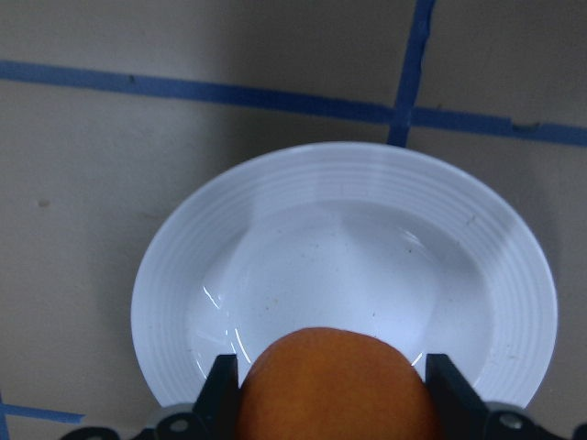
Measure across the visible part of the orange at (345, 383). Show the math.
Actual size ≈ 6.1 cm
Opposite edges: (243, 383), (423, 383)
Size in the image = 423 - 243 = 180 px
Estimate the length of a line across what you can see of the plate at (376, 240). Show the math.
Actual size ≈ 20.3 cm
Opposite edges: (138, 273), (550, 274)
Size in the image = √((550 - 138)² + (274 - 273)²) = 412 px
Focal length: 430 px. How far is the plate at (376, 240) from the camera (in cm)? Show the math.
Distance from the camera = focal length · actual size / size in the image = 430 · 20.3 / 412 = 21.2 cm
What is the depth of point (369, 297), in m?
0.247
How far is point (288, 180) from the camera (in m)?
0.196
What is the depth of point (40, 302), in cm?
26.8
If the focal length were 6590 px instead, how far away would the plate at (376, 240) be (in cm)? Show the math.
Distance from the camera = focal length · actual size / size in the image = 6590 · 20.3 / 412 = 324.7 cm
